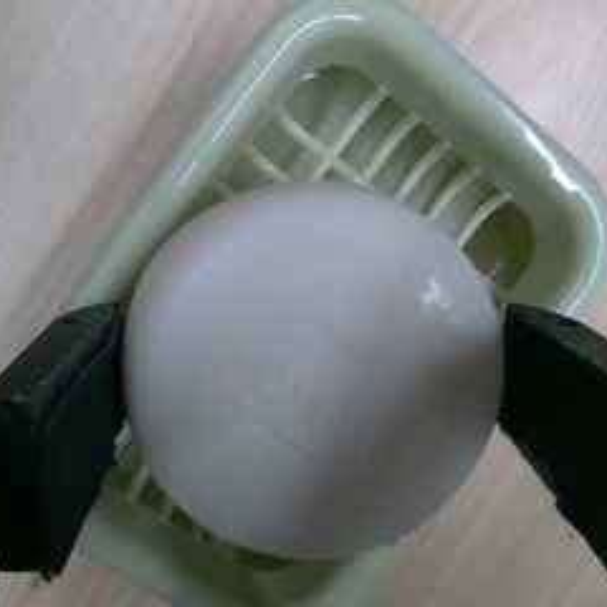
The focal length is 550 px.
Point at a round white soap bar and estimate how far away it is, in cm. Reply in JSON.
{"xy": [312, 335], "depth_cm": 7.6}
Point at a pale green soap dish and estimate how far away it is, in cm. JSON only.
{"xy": [355, 104], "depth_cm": 11.9}
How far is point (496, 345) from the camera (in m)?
0.080
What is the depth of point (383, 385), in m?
0.077
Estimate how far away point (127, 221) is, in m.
0.103
